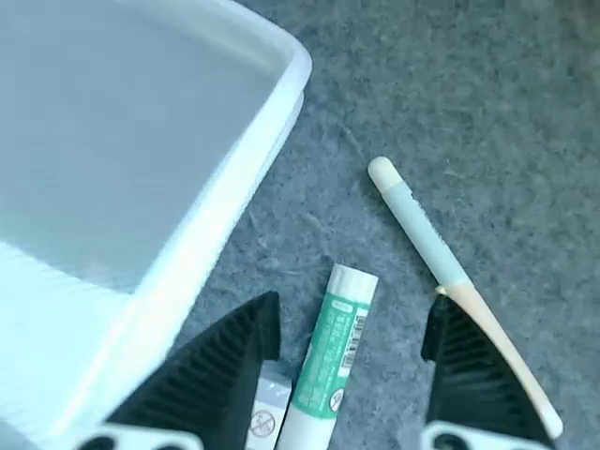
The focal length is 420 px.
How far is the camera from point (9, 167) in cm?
18.0

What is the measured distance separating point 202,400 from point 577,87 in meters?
0.216

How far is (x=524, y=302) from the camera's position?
195mm

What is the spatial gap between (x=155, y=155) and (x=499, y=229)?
6.27 inches

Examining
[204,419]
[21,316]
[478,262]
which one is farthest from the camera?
[478,262]

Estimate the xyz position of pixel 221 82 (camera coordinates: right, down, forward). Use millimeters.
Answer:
(-40, -64, 190)

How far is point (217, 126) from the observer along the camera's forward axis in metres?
0.189

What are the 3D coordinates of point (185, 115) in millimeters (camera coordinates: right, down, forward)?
(-56, -49, 188)

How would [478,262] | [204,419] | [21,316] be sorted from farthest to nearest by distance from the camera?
[478,262], [21,316], [204,419]

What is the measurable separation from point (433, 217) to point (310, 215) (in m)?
0.057

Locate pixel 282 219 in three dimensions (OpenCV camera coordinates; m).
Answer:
(-0.013, -0.003, 0.188)

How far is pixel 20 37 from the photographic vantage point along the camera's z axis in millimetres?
185

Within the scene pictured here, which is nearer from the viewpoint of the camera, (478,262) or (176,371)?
(176,371)

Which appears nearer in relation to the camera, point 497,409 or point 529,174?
point 497,409

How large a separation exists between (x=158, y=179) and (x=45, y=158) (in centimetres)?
4.8

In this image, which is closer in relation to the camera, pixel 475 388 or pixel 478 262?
pixel 475 388

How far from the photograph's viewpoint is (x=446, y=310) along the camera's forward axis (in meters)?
0.111

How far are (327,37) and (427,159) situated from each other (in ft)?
0.239

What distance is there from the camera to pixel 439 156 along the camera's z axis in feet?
0.644

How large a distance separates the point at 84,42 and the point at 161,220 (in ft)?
0.282

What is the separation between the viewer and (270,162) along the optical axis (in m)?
0.189

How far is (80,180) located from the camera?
0.182 metres

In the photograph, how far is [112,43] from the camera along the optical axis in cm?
18.8
